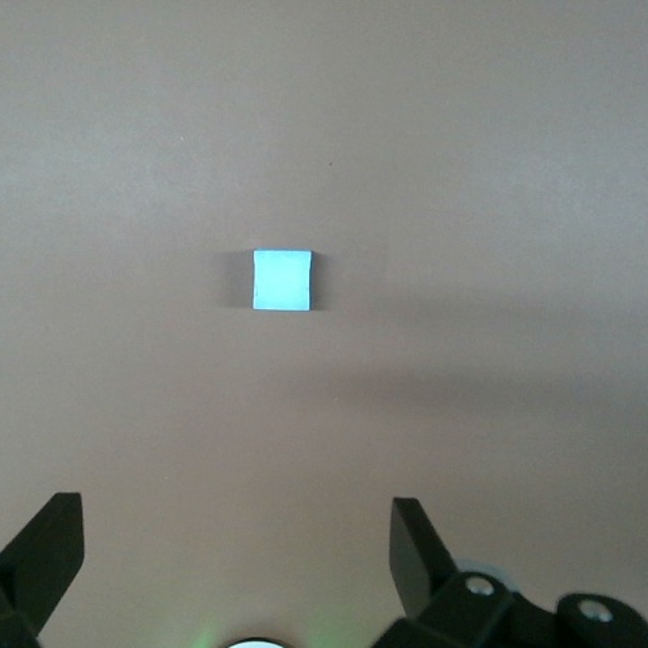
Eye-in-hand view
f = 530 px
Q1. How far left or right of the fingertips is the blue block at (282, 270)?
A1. 0.023m to the right

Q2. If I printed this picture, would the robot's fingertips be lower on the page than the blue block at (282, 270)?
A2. yes

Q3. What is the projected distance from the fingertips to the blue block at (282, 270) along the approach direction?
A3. approx. 0.391m

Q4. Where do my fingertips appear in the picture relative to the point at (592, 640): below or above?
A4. above

